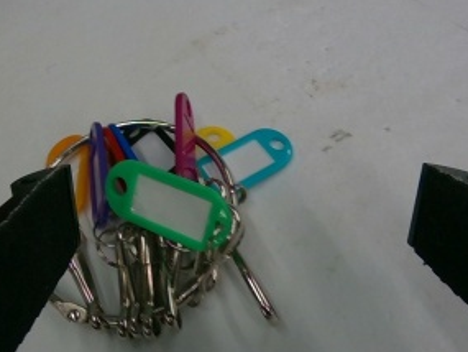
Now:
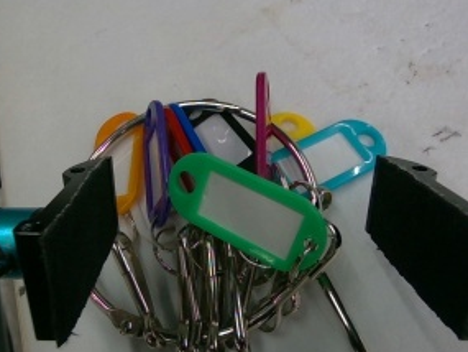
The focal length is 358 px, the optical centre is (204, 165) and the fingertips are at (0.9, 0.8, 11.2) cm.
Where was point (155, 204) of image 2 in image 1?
[98, 210]
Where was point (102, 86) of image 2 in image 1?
[52, 114]
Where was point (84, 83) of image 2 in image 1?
[36, 112]
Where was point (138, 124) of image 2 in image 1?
[83, 144]
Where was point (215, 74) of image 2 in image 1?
[152, 99]
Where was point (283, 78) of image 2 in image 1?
[209, 98]
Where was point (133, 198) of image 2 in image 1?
[80, 207]
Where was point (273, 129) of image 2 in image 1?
[196, 139]
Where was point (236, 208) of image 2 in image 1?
[160, 203]
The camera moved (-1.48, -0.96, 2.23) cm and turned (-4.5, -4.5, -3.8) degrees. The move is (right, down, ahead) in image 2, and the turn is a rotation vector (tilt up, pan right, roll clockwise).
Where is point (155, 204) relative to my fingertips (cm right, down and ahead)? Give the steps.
In image 1: (98, 210)
Lens distortion: small
With the camera's turn undone = (98, 210) rotated by (4.5, 4.5, 3.8) degrees = (127, 175)
Disparity in y = 175 - 204 = -29 px
Pixels from centre = 175 - 165 = 10 px
Depth = (focal length × move down - pixels from centre × move ahead) / disparity = (358 × (-0.96) - 10 × 2.23) / (-29) = (-343.68 - 22.3) / (-29) = -365.98 / (-29) = 12.6 cm
Right of the camera = (x - centre x) × depth / focal length = (155 - 204) × 12.6 / 358 = -1.7 cm
Down from the camera = (y - centre y) × depth / focal length = (204 - 165) × 12.6 / 358 = 1.4 cm
From the fingertips = (right, down, depth) - fingertips = (-1.7, 1.4, 12.6) - (0.9, 0.8, 11.2) = (-2.6, 0.6, 1.4) cm
If I closed now, would that point be between the fingertips? maybe
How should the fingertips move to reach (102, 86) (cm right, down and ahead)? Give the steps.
In image 1: (52, 114)
Lens distortion: small
With the camera's turn undone = (52, 114) rotated by (4.5, 4.5, 3.8) degrees = (87, 78)
Disparity in x = 87 - 102 = -15 px
Pixels from centre = 87 - 204 = -117 px
Depth = (focal length × move right - pixels from centre × move ahead) / disparity = (358 × (-1.48) - (-117) × 2.23) / (-15) = (-529.84 - (-260.91)) / (-15) = -268.93 / (-15) = 17.9 cm
Right of the camera = (x - centre x) × depth / focal length = (102 - 204) × 17.9 / 358 = -5.1 cm
Down from the camera = (y - centre y) × depth / focal length = (86 - 165) × 17.9 / 358 = -3.9 cm
From the fingertips = (right, down, depth) - fingertips = (-5.1, -3.9, 17.9) - (0.9, 0.8, 11.2) = (-6.0, -4.7, 6.7) cm
If I closed now, would that point be between the fingertips? no
